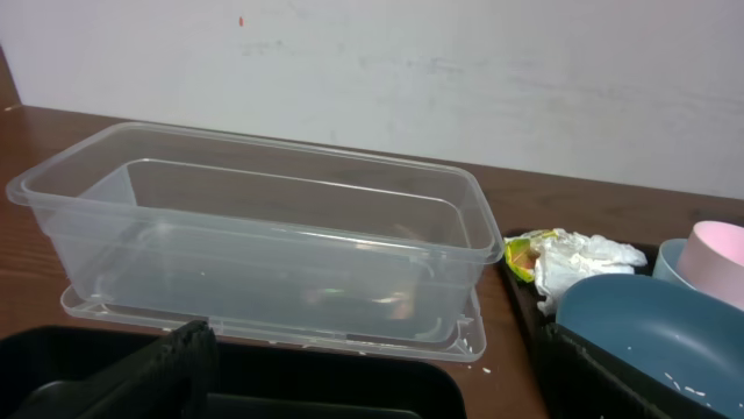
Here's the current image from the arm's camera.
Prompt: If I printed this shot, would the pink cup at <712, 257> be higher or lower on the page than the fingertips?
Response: higher

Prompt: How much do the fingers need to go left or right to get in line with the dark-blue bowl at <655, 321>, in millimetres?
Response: 244 millimetres to the right

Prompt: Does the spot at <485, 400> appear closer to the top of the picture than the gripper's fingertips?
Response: no

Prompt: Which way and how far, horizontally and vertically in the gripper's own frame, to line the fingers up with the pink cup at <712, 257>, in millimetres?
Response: 284 millimetres to the right, 102 millimetres down

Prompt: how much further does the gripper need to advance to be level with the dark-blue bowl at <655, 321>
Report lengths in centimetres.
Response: 18.0 centimetres

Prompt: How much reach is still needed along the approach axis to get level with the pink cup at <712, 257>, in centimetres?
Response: 19.5 centimetres

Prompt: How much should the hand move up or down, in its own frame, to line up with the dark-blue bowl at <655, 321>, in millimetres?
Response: 158 millimetres down

